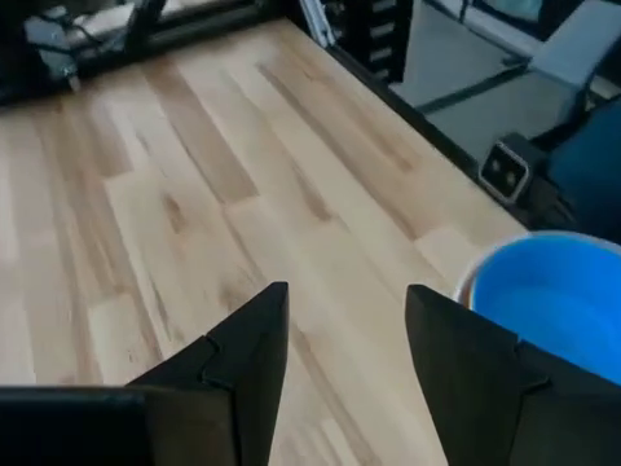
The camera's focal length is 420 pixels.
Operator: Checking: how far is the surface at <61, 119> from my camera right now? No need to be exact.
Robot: ~51 centimetres
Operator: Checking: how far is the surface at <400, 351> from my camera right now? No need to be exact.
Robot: ~31 centimetres
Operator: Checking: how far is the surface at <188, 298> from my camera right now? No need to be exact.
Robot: ~34 centimetres
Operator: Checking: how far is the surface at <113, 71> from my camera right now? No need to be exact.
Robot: ~57 centimetres
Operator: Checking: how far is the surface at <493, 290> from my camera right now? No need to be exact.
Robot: ~28 centimetres
